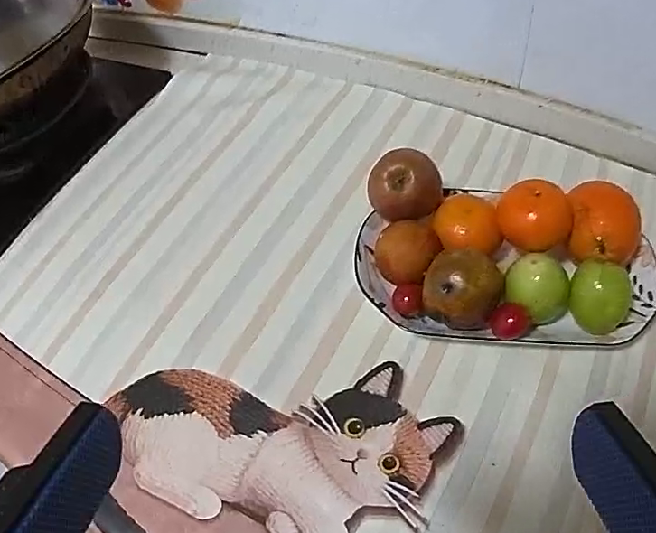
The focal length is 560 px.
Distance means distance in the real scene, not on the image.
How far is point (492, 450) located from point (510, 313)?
0.106 metres

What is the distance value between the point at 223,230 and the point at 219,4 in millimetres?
344

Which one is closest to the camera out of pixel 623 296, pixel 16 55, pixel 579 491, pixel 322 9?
pixel 579 491

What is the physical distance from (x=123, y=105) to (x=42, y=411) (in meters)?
0.420

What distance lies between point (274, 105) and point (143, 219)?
8.45 inches

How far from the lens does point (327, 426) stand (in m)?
0.415

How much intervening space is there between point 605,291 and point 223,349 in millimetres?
316

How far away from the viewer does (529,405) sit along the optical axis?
411 millimetres

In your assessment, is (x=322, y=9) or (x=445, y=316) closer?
(x=445, y=316)

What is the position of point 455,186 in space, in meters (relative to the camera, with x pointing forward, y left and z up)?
(0.552, -0.131, 0.081)

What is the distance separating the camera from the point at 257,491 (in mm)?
387

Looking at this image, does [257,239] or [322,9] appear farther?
[322,9]

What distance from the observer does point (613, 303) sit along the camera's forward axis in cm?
39.3

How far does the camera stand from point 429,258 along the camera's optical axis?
44.2 centimetres

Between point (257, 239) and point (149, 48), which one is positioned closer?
point (257, 239)

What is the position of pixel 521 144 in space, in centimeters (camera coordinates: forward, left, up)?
(58.3, -21.6, 13.5)

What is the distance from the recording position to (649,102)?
498 millimetres

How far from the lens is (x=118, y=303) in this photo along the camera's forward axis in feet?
1.625

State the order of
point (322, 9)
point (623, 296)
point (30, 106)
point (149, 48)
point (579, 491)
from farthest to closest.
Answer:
point (149, 48)
point (322, 9)
point (30, 106)
point (623, 296)
point (579, 491)

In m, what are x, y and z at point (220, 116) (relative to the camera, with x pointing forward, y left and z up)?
(0.644, 0.130, 0.181)

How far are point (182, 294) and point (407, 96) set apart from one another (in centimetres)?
35.6

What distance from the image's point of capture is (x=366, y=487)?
38.4 centimetres

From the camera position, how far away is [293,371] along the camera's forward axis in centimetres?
44.6
